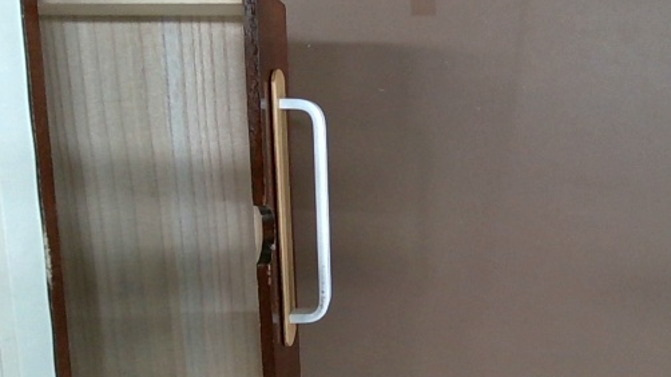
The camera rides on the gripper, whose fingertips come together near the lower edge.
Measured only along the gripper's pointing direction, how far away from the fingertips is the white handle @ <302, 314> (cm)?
23.3 centimeters.

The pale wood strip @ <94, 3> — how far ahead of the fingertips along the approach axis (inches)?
7.9 inches.

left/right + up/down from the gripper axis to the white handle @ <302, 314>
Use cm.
Left: 7.0 centimeters, then down: 7.8 centimeters.

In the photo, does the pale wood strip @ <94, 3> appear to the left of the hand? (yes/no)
Yes.

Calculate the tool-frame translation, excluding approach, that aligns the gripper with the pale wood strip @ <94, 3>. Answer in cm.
Left: 19.3 centimeters, then up: 14.9 centimeters.

